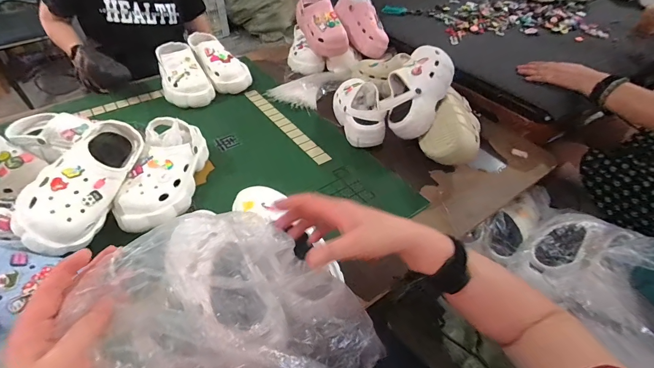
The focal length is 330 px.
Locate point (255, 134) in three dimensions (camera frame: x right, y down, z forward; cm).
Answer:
(-19.1, -13.2, 88.1)

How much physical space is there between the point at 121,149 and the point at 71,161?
124 millimetres

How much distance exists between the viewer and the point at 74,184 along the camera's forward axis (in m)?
0.549

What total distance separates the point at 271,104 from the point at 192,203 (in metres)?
0.421

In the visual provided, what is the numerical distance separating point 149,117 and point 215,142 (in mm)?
195

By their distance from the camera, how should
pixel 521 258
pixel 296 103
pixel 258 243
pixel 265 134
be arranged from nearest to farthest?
pixel 258 243 → pixel 521 258 → pixel 265 134 → pixel 296 103

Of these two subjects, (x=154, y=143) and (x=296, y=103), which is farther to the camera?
(x=296, y=103)

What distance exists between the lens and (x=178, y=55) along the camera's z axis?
1.003 m

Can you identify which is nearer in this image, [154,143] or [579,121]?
[154,143]

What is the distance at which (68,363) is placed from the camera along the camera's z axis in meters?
0.265

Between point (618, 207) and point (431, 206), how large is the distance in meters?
0.651

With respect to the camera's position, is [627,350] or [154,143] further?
[154,143]

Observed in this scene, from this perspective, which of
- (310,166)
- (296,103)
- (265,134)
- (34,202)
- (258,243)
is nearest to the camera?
(258,243)

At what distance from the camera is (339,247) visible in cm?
33.2

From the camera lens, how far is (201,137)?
2.480 feet

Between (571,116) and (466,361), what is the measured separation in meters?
0.765

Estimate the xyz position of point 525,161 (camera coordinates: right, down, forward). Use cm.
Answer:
(50.3, -5.6, 83.9)

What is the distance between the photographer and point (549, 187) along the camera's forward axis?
1070mm

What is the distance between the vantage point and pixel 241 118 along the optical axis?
92.9 cm

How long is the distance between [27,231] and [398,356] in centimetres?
62.3

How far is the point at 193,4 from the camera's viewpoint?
137.0 cm

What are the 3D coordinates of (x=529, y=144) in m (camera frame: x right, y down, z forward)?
(0.537, -0.106, 0.878)

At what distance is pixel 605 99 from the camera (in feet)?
2.709
